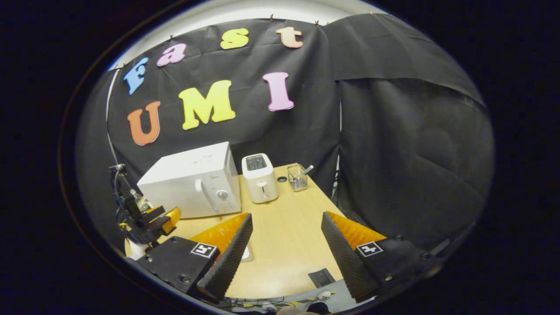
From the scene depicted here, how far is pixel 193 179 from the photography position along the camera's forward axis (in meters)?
0.407

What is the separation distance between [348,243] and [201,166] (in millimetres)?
498

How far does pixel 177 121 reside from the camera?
2.189ft

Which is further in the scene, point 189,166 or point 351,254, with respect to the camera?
point 189,166

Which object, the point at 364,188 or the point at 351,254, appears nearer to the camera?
the point at 351,254

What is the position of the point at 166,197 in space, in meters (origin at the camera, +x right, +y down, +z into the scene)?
(-0.467, 0.165, 0.400)

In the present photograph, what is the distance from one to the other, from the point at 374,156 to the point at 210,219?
917 millimetres

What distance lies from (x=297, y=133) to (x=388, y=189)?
0.712 metres

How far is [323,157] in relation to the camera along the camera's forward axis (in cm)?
101.0

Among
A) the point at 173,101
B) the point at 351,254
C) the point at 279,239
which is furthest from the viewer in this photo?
the point at 173,101

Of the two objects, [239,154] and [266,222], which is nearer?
[266,222]

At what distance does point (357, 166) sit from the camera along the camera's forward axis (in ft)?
2.744

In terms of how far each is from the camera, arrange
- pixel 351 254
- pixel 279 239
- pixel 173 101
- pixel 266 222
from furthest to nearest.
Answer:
pixel 173 101 > pixel 266 222 > pixel 279 239 > pixel 351 254

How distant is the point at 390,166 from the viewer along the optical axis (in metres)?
0.574

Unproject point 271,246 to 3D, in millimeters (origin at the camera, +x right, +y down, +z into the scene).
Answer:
(-31, 308, 367)

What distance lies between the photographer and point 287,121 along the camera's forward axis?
0.872m

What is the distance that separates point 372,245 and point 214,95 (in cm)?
98.0

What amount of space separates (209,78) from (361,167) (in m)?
1.193

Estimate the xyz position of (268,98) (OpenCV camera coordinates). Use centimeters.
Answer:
(-8.3, -44.6, 78.8)

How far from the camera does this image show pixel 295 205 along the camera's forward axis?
21.22 inches

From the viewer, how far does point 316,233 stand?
395mm

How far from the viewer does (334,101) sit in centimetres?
83.0

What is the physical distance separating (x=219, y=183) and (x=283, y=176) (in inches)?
15.50
